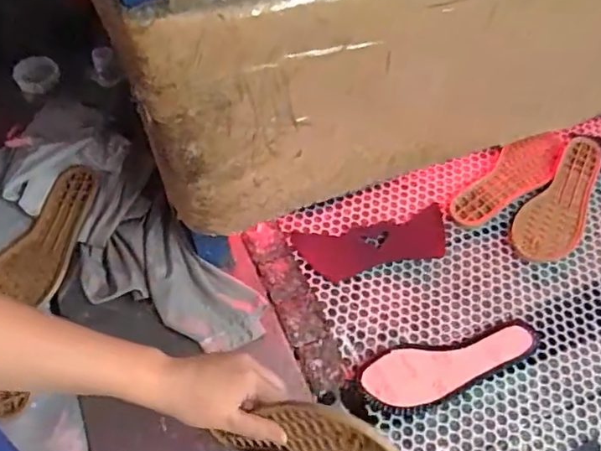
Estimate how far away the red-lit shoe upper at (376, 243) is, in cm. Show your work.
Opposite edges: (299, 256), (445, 228)
Real size ≈ 20.3 cm
Apparent size = √((445 − 299)² + (256 − 228)²) = 149 px
Focal length ≈ 550 px
Distance = focal length × real size ÷ apparent size = 550 × 20.3 ÷ 149 = 74.9 cm
